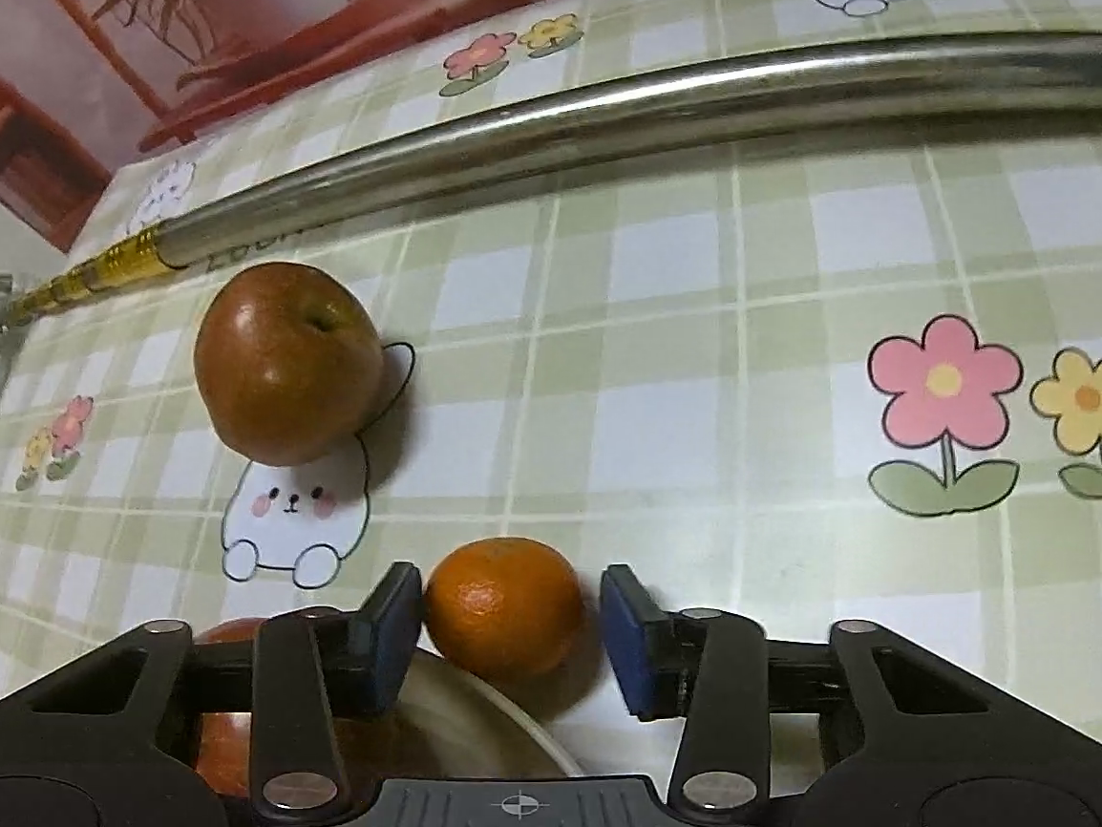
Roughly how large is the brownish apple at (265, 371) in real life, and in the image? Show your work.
Real size: about 6.0 cm
Opposite edges: (204, 402), (370, 319)
Size in the image = sqrt((370 - 204)^2 + (402 - 319)^2) = 186 px
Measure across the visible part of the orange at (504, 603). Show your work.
Real size: about 3.3 cm
Opposite edges: (504, 538), (504, 680)
Size in the image = 680 - 538 = 142 px
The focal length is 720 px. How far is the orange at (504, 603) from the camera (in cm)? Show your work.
Distance = focal length * real size / size in the image = 720 * 3.3 / 142 = 16.7 cm
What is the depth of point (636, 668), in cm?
10.4
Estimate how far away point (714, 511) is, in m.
0.174
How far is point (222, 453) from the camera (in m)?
0.274
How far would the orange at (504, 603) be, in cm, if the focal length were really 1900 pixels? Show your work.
Distance = focal length * real size / size in the image = 1900 * 3.3 / 142 = 44.2 cm
